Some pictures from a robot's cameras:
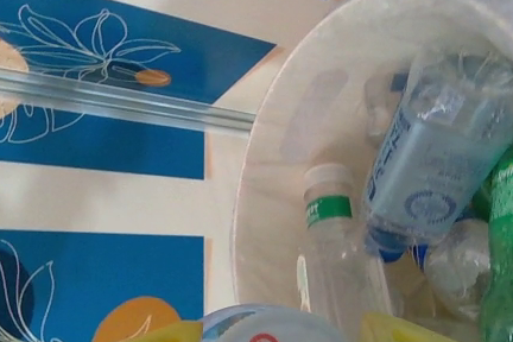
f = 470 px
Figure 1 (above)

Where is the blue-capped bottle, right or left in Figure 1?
right

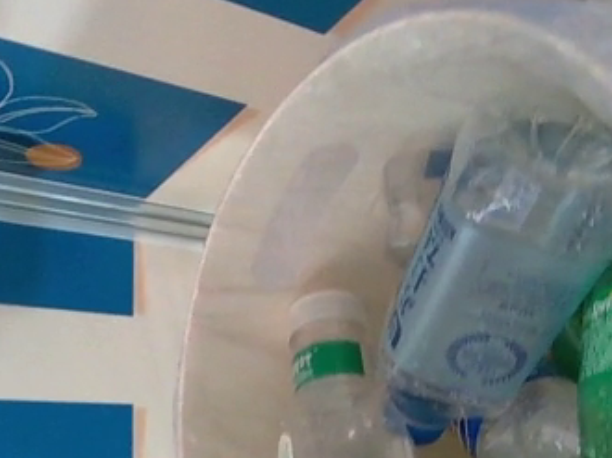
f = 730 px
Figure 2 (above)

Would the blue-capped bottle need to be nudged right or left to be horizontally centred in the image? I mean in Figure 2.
left

